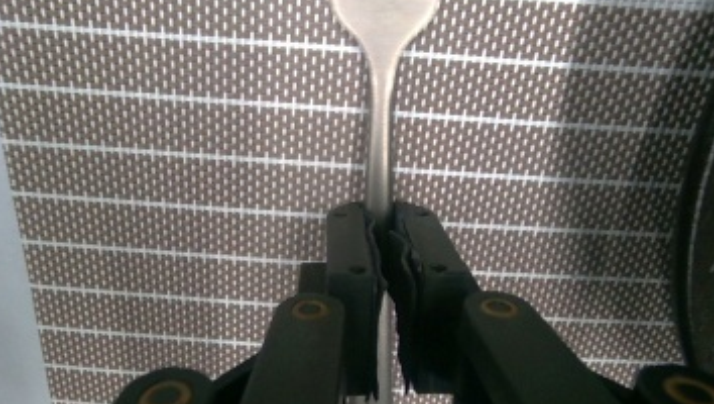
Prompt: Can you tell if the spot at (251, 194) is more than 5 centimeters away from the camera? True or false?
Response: true

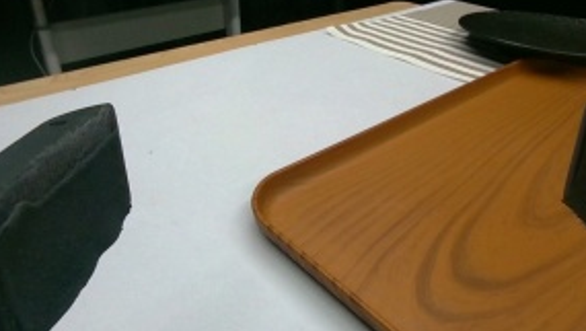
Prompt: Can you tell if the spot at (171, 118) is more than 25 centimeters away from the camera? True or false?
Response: true

